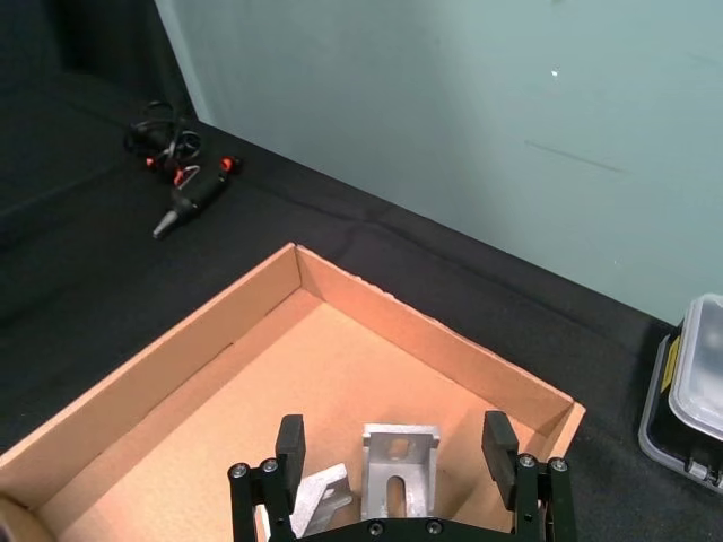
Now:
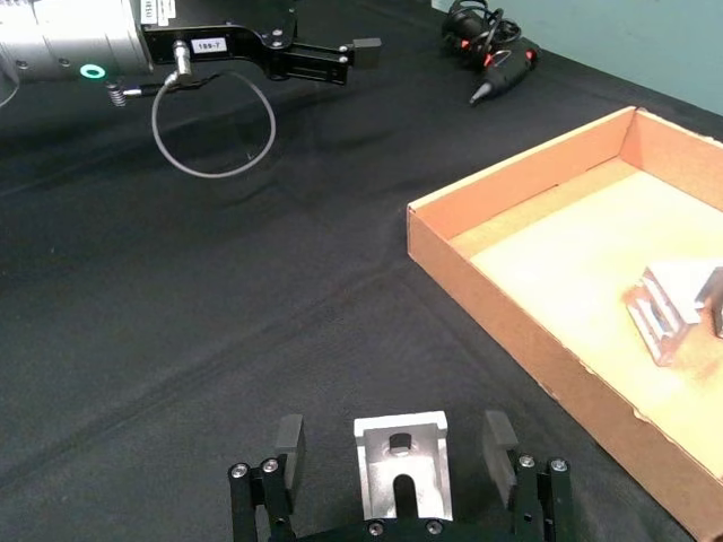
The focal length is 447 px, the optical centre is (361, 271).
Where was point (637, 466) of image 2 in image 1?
out of view
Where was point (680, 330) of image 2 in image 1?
out of view
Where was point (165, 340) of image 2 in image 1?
out of view
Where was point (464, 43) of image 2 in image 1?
[149, 161]
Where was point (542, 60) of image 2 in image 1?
[249, 159]
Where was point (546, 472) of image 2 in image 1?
on the gripper
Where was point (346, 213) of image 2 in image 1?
out of view
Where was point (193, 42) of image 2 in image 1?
out of view
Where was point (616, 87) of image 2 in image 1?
[316, 187]
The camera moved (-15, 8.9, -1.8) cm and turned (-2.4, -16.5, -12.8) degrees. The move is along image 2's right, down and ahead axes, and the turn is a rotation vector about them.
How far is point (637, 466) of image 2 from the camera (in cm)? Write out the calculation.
Match in image 1: out of view, so can't triangulate
Depth by eye: about 18.1 cm
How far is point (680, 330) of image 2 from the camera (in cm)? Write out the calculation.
Match in image 1: out of view, so can't triangulate
Depth by eye: about 20.2 cm
